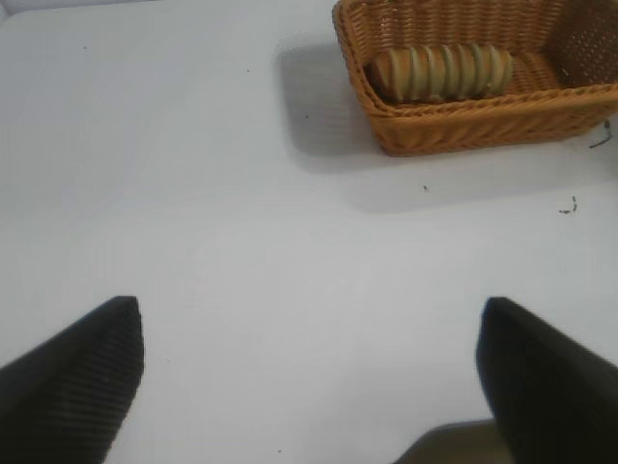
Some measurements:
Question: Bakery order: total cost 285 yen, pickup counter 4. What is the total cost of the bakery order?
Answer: The total cost is 285 yen.

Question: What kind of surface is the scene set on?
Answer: It is set on a plain white tabletop.

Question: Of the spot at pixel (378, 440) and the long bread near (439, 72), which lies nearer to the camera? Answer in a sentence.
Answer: Pretty sure it's the spot at pixel (378, 440).

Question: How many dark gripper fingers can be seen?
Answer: There are two dark gripper fingers.

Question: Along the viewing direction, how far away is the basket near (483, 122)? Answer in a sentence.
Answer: It's 397 mm away.

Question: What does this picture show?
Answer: A brown woven basket holding a long, bread-like item with pale stripes sits on a white surface, with two dark gripper fingers in the foreground.

